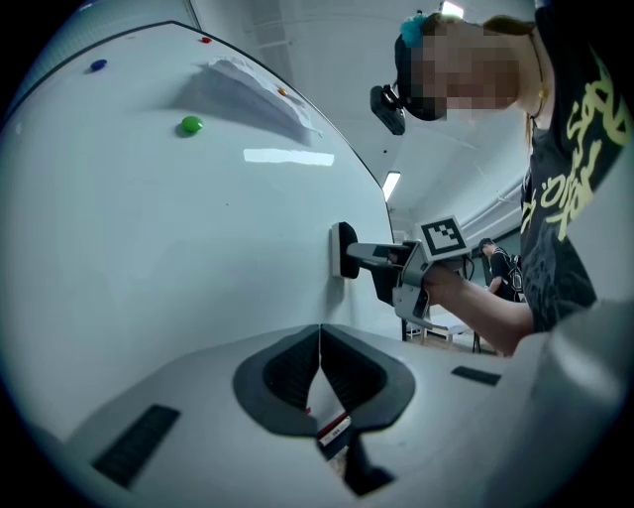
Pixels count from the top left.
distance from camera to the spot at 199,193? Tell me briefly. From where the picture was taken, the spot at 199,193 is about 135 mm away.
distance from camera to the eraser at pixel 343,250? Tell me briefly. From where the picture was taken, the eraser at pixel 343,250 is about 284 mm away.
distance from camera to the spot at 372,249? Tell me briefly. From where the picture was taken, the spot at 372,249 is about 239 mm away.
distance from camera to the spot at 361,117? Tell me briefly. From where the picture was taken, the spot at 361,117 is about 1767 mm away.
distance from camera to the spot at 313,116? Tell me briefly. From where the picture was taken, the spot at 313,116 is about 389 mm away.
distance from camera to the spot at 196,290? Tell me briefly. From where the picture was taken, the spot at 196,290 is about 120 mm away.
